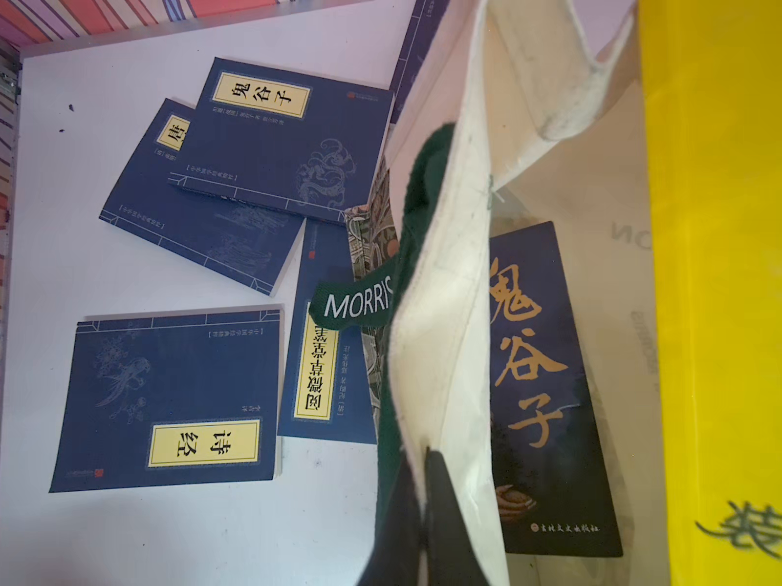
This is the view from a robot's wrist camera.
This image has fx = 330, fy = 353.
Q: Which sits closer to the camera, the cover near <173, 391> or the dark book near <551, 479>, in this frame?
A: the dark book
Q: How long is the cover near <173, 391> please? Report lengths in cm. Roughly is fine.
A: 19 centimetres
Q: How far is the yellow cartoon book near <766, 76> from me, looking through this camera? Report lengths in cm. Roughly is fine.
A: 7 centimetres
